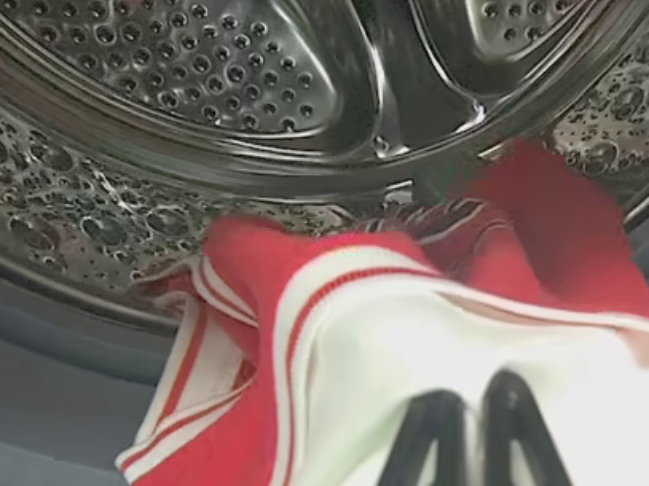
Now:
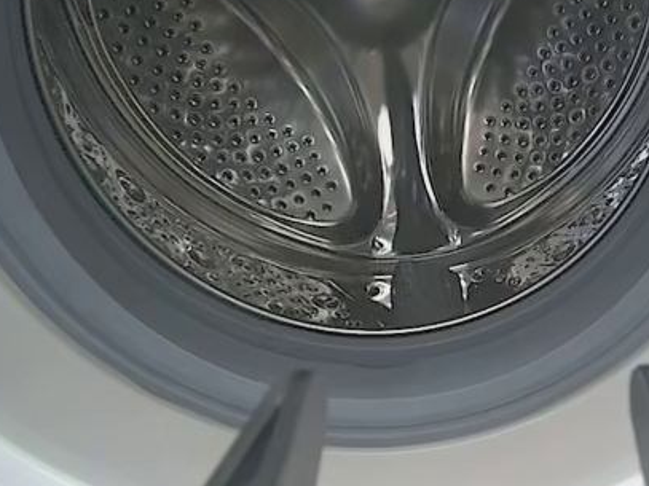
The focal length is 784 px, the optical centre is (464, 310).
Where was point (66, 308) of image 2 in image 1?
out of view
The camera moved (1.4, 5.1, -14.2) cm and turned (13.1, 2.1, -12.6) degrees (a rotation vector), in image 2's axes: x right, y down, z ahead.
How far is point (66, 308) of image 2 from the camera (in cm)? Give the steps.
Match in image 1: out of view, so can't triangulate
Depth by eye ≈ 31.4 cm
